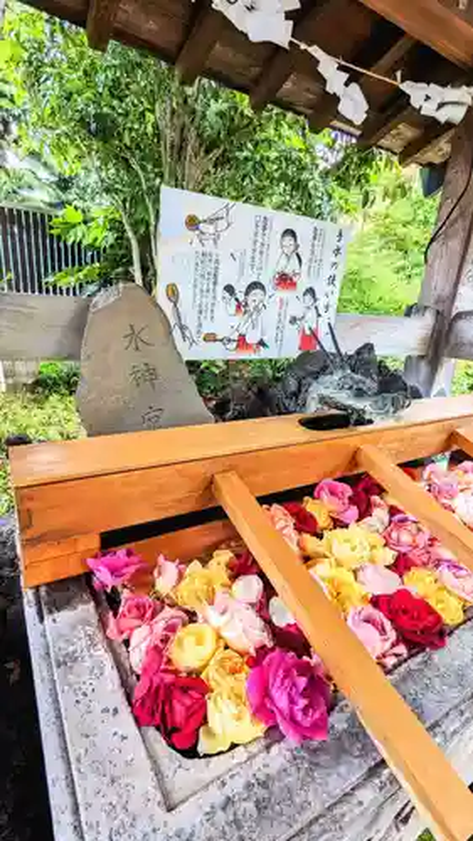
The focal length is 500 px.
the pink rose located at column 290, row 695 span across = 12 cm
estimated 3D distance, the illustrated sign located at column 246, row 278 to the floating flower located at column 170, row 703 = 110 cm
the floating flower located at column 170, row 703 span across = 9 cm
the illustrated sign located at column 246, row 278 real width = 52 cm
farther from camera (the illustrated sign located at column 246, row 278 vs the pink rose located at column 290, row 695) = the illustrated sign
